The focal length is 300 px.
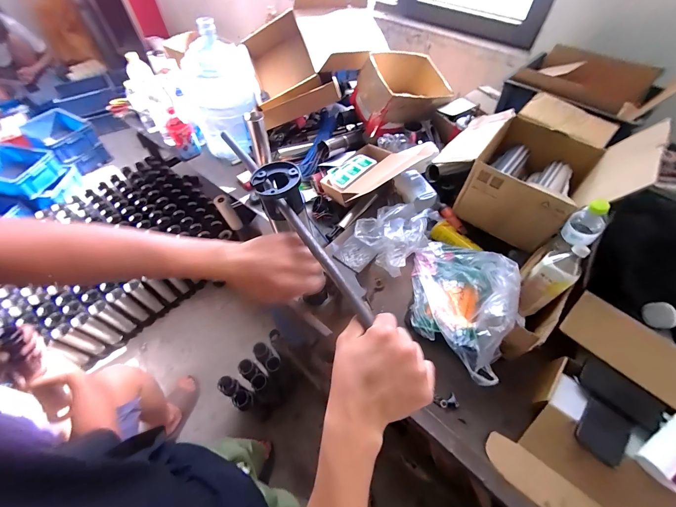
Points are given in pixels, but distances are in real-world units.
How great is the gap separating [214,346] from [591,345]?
1501 millimetres

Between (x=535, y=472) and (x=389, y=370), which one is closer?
(x=389, y=370)

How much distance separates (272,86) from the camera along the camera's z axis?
1.46 meters

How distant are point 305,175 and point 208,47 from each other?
60.9 cm

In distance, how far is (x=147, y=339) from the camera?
5.074ft

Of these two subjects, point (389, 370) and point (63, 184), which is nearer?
point (389, 370)

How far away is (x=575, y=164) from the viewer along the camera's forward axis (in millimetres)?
885

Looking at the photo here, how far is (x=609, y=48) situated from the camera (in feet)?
3.59

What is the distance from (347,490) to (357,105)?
1324mm

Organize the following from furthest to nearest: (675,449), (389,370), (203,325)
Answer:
(203,325), (675,449), (389,370)

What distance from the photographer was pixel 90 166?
7.244 ft

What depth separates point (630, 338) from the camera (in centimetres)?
69.4

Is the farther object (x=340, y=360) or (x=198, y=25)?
(x=198, y=25)

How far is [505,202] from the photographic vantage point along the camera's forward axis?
0.81m

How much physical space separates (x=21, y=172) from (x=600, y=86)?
122.93 inches

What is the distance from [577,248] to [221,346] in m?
1.50

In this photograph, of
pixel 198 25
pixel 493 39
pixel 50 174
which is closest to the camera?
pixel 198 25

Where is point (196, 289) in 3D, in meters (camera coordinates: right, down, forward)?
(-0.808, 0.205, 1.715)

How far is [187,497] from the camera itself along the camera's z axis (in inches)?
14.44

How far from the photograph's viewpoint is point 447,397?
0.73 m

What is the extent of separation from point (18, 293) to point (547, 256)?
2086 millimetres

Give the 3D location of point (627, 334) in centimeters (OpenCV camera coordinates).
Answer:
(67.3, 18.9, 69.6)

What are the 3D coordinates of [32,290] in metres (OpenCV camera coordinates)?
(-1.404, 0.172, 1.378)
